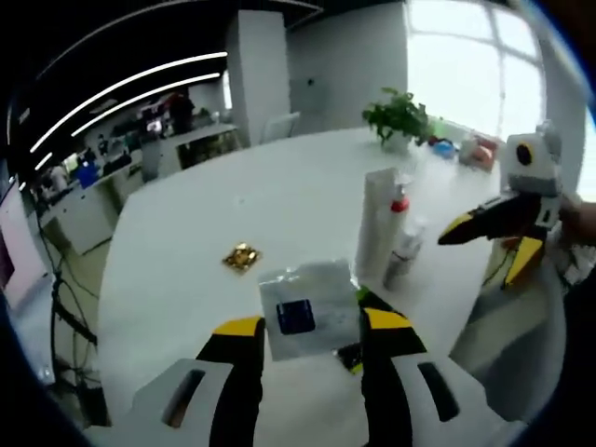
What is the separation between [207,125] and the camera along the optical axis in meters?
3.053

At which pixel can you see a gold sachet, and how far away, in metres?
[240, 257], 0.379 metres

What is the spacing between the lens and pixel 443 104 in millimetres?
1531

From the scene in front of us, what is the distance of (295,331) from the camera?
11.3 centimetres

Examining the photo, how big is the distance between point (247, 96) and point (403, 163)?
2.450 metres

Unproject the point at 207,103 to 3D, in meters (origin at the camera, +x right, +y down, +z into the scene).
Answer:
(-2.378, -2.950, 3.864)

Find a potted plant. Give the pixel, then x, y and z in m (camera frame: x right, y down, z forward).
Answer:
[399, 116], at (0.459, -0.504, 0.767)

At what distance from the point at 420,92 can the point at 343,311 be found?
2622mm

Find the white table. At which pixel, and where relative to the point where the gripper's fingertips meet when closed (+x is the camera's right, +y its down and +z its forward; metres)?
(279, 186), offset (-0.070, -0.164, 0.494)

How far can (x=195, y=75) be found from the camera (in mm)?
3529

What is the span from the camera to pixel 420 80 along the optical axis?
1575mm

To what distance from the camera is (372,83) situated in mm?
2072

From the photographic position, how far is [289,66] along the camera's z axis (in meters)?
2.914

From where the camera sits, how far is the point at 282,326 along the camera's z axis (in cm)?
11.5

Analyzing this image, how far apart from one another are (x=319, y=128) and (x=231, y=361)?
3.561 meters

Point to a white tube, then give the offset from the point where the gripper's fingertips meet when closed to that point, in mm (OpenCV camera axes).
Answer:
(375,223), offset (102, -48, 133)

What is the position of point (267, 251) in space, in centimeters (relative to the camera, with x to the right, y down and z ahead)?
(-7.0, 5.9, 39.1)

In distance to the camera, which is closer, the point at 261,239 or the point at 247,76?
the point at 261,239

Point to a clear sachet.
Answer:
[300, 310]

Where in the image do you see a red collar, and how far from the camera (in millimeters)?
[402, 203], 270 millimeters

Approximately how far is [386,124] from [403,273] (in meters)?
0.844

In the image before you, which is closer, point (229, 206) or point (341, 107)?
point (229, 206)

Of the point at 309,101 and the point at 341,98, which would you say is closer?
the point at 341,98
